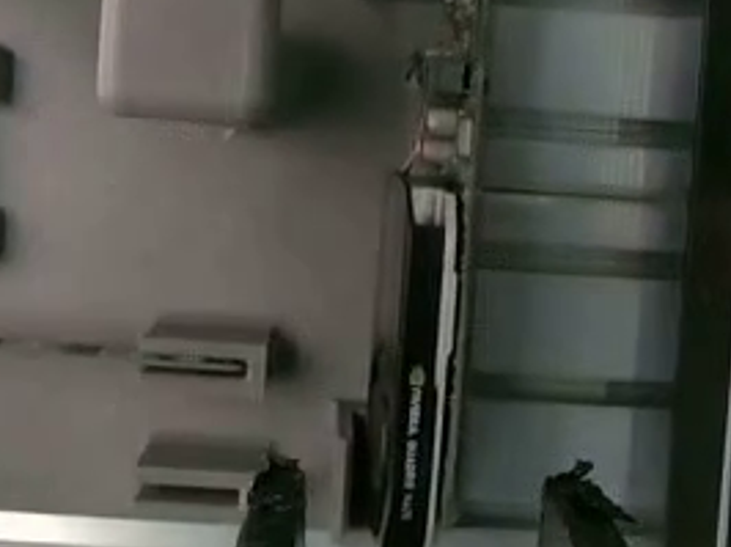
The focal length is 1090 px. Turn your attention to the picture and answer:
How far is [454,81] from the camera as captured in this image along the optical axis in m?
0.246

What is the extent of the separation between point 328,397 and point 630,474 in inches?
3.77

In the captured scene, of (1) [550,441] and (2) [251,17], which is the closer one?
(2) [251,17]

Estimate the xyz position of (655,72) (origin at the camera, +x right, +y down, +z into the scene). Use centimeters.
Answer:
(8.8, -6.1, 32.3)

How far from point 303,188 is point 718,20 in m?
0.130

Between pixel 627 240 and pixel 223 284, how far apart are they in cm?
12.3

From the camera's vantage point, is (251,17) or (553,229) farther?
(553,229)

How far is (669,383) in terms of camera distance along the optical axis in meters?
0.334

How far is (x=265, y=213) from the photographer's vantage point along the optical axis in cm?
32.4

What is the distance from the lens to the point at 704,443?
32.3 cm

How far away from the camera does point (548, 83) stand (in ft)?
1.064

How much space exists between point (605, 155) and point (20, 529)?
0.212 metres

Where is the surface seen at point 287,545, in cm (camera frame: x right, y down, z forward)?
(-0.9, 3.1, 12.6)

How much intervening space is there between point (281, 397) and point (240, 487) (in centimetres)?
3.3

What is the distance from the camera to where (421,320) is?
0.249 metres

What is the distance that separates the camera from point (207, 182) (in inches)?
12.67

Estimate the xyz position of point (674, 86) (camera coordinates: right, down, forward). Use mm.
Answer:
(94, -57, 324)

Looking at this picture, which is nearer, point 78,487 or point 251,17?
point 251,17

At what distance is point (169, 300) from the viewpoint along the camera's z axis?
32.6 cm

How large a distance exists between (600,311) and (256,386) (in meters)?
0.107

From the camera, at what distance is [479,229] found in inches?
12.97
